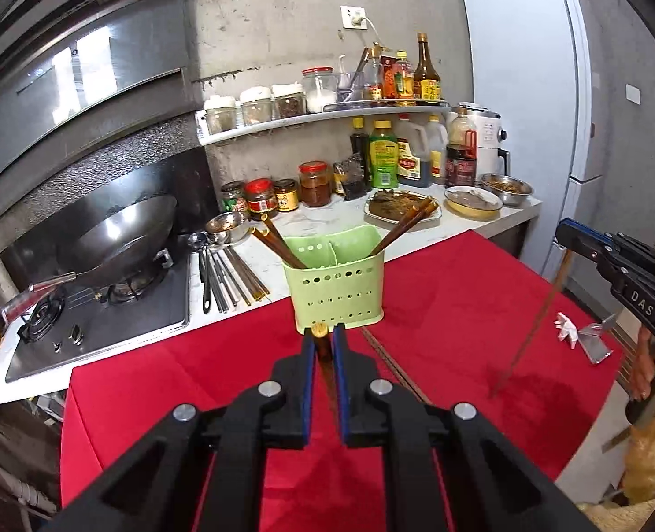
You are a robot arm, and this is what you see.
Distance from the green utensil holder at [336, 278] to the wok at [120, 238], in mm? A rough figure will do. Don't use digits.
Six hundred forty-three millimetres
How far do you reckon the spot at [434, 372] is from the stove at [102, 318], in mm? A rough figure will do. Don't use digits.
Six hundred ninety-four millimetres
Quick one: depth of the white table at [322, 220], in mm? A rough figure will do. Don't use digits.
Seven hundred fifty-one millimetres
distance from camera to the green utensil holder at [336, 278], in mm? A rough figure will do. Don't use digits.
Three hundred sixty-five millimetres
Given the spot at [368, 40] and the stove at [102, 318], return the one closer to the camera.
The stove at [102, 318]
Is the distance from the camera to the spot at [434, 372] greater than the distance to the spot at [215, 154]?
Nope
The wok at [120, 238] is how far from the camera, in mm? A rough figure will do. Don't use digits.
Five hundred ninety-six millimetres
